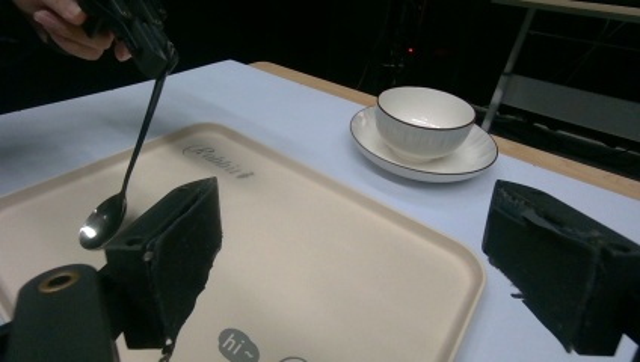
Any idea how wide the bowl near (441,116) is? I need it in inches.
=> Around 3.9 in, I'd say.
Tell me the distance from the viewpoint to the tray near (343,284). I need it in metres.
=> Approximately 0.258 m.
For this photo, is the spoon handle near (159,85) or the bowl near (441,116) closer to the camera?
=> That would be the spoon handle.
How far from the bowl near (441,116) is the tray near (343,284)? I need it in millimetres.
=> approx 259 mm
